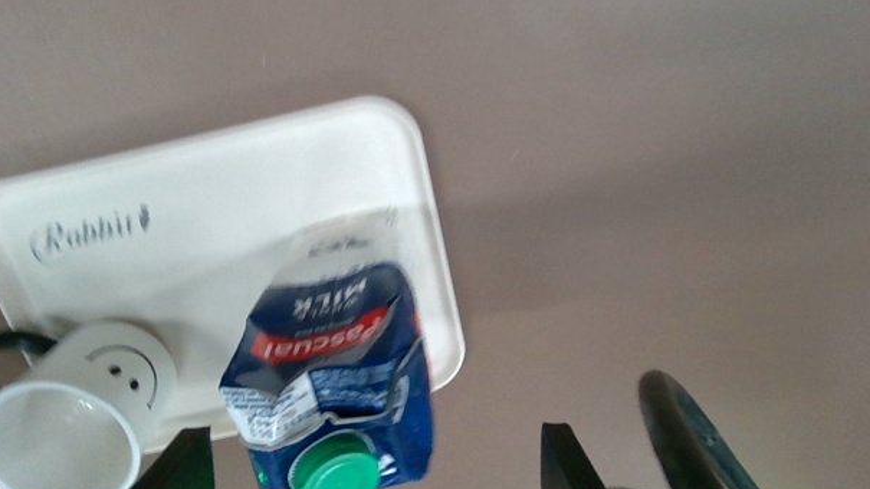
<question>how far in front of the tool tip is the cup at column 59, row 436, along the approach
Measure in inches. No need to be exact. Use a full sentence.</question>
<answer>Looking down the gripper's axis, the fingertips are behind the cup at column 59, row 436 by 7in.</answer>
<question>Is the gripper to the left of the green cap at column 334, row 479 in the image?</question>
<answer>No</answer>
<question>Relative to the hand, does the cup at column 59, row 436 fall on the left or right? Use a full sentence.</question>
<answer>In the photo, the cup at column 59, row 436 is found to the left of the gripper.</answer>
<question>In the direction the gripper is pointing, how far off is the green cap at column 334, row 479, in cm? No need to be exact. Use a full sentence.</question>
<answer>The fingertips would come level with the green cap at column 334, row 479 after a forward move of 3cm.</answer>
